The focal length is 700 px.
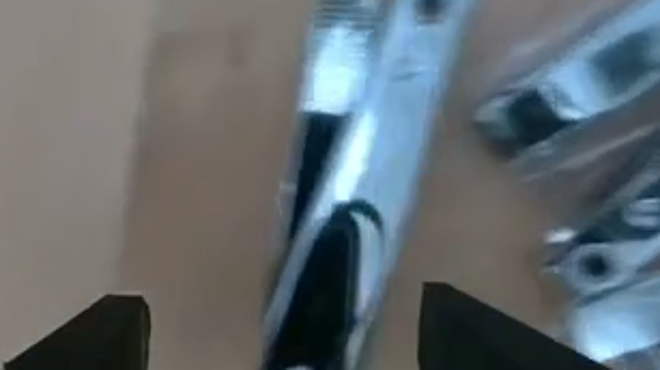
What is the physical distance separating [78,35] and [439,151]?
0.064 m

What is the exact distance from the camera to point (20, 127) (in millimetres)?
114

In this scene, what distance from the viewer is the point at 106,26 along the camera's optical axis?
0.115 m

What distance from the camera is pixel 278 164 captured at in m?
0.117

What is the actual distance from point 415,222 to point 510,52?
3.1cm

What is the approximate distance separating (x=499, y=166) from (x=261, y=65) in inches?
1.66

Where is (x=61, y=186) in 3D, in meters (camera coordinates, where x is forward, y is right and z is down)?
(0.115, -0.047, 0.000)

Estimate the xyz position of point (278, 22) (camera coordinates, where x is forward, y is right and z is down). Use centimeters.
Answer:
(11.6, -0.9, -2.7)

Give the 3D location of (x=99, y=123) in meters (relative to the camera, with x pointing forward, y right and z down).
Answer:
(0.115, -0.040, -0.011)

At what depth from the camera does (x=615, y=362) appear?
0.380 feet

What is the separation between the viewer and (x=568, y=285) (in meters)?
0.117

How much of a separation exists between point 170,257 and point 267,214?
0.059 feet

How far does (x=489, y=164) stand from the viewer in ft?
0.388

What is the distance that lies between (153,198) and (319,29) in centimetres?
4.0

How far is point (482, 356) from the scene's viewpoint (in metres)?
0.088

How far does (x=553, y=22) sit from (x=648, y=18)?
13mm

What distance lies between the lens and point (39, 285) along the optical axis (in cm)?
11.5

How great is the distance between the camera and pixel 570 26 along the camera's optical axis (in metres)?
0.118
